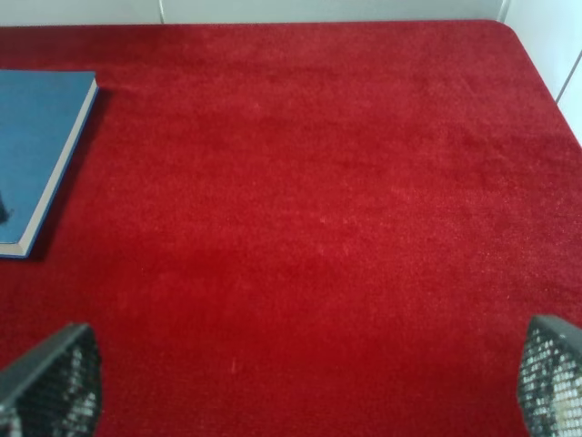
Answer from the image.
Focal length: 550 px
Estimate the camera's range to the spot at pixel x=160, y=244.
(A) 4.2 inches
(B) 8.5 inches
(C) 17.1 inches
C
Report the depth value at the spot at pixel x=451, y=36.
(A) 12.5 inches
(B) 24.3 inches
B
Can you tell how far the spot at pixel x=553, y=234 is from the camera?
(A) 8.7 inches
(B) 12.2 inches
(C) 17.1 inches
C
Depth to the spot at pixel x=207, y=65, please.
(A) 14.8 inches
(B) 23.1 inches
B
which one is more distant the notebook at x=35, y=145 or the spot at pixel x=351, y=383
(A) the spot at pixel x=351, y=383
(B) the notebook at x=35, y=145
B
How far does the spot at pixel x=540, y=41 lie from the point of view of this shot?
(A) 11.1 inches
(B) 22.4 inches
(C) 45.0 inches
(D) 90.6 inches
B
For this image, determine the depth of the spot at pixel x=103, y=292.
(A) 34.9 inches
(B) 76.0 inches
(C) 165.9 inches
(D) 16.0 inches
D
